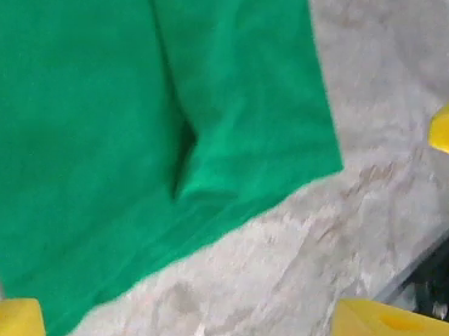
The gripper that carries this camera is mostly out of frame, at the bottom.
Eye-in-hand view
In the image, to point at the green cloth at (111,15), up or down for the end effector? Reply in plain English.
Answer: Up in the wrist-cam view.
Do I correct left or right to get aligned with the green cloth? Reply in plain English.
Answer: Left.
In the approach direction, what's the distance between the fingertips and the green cloth? Reply in plain English.
Answer: Estimated 0.129 m.
